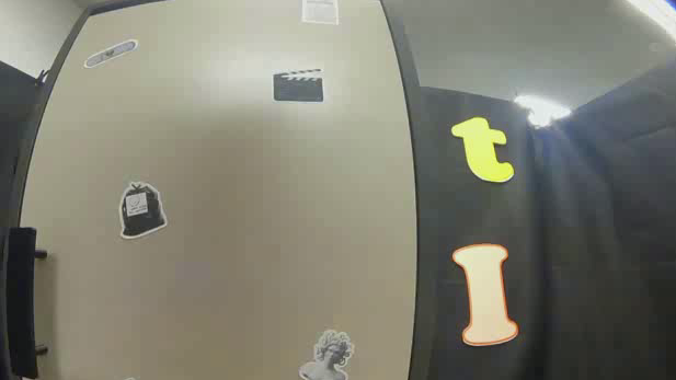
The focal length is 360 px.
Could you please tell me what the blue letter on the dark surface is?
There is no blue letter there; the two letters are yellow and cream with an orange edge.
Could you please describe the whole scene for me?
A large beige door-like panel with a dark frame and a black handle on the left carries several scattered cutout pictures, including a clapperboard, a dark bag and a curly-haired statue bust. To its right, dark cloth-like material hangs with two decorative letters on it. Bright lights shine at the upper right.
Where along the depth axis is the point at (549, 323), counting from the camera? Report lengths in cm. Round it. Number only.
76
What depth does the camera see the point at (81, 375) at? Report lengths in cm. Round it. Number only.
20
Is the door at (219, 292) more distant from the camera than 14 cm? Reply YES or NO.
YES
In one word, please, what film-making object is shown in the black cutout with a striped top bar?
Clapperboard
